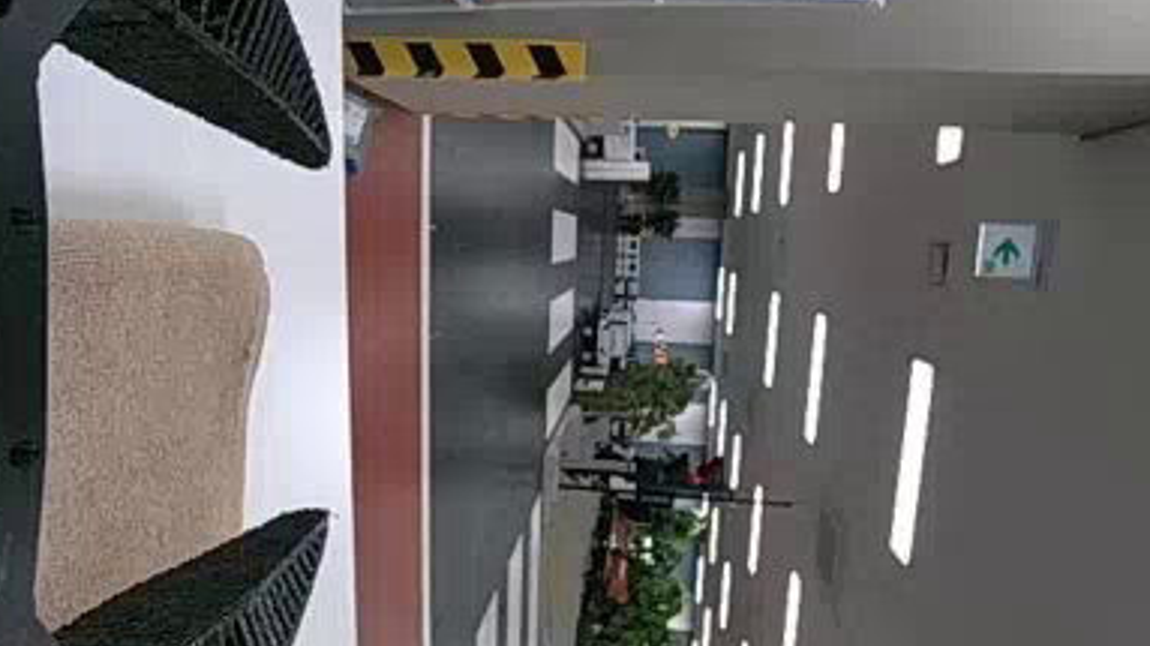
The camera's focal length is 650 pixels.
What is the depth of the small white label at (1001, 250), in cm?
268.4
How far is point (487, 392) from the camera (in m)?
4.418
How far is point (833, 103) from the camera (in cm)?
223.1
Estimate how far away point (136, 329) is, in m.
0.273
